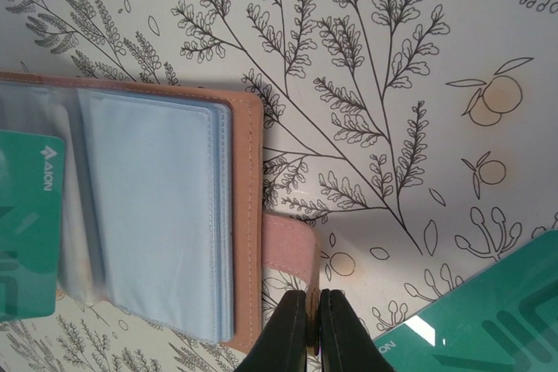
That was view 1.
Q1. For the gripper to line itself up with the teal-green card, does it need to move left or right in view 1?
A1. left

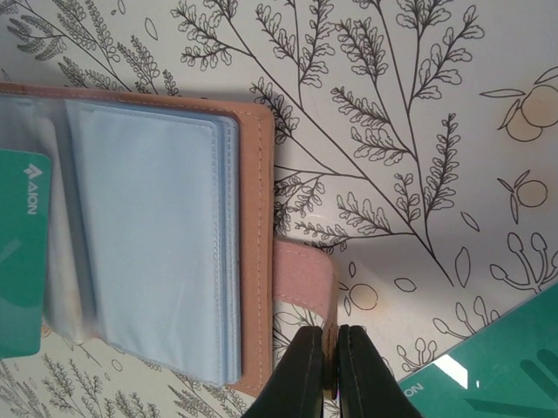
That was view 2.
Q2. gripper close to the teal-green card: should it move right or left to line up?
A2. left

